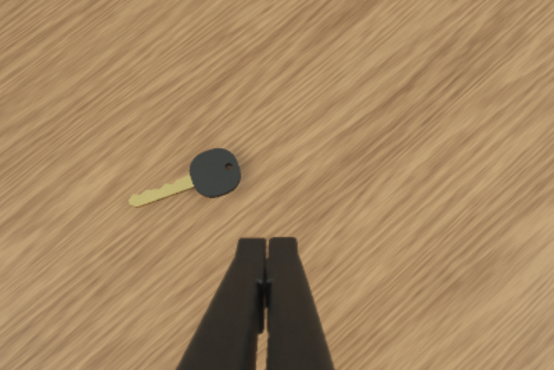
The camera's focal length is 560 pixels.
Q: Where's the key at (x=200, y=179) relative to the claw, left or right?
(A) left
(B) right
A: A
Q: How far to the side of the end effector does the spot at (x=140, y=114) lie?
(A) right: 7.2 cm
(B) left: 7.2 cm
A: B
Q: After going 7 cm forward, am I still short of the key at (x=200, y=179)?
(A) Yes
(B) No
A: A
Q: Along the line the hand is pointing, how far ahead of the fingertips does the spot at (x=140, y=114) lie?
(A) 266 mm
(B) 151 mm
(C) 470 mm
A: B
